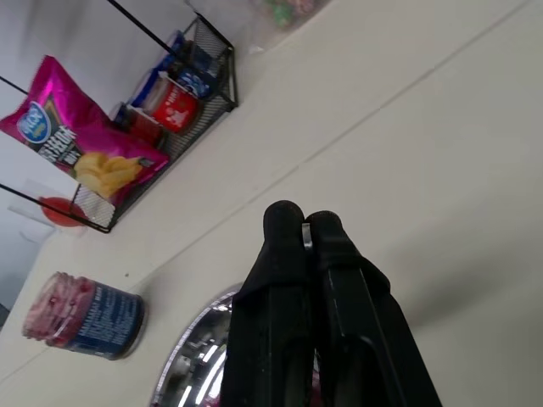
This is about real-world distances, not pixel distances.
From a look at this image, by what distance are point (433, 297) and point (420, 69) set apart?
149mm

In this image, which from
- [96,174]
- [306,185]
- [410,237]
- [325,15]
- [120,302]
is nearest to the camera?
[410,237]

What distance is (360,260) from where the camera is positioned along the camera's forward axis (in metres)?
0.07

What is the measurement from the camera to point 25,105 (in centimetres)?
43.3

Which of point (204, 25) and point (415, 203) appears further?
point (204, 25)

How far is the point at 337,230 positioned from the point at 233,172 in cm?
24.4

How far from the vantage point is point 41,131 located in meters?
0.43

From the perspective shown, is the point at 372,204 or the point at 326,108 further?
the point at 326,108

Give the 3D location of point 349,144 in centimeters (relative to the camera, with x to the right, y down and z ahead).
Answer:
(5.5, -4.0, 22.3)

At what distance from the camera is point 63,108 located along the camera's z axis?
41.4 centimetres

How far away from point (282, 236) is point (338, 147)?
6.38 inches

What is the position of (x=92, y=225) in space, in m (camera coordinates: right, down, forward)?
(-0.270, 0.032, 0.508)

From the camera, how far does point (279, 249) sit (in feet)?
0.24

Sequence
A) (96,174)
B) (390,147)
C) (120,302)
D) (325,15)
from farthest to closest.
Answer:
(96,174) → (325,15) → (120,302) → (390,147)

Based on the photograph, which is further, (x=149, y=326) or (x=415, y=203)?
(x=149, y=326)

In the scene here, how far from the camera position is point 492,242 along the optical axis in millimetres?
131

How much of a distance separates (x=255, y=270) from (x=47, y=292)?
0.27 m

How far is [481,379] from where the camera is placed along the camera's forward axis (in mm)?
112

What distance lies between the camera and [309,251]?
3.22 inches

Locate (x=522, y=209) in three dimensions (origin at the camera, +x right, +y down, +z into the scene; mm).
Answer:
(100, 2, 129)

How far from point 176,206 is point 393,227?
0.28 m

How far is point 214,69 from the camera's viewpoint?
0.46 meters

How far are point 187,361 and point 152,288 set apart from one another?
0.14m
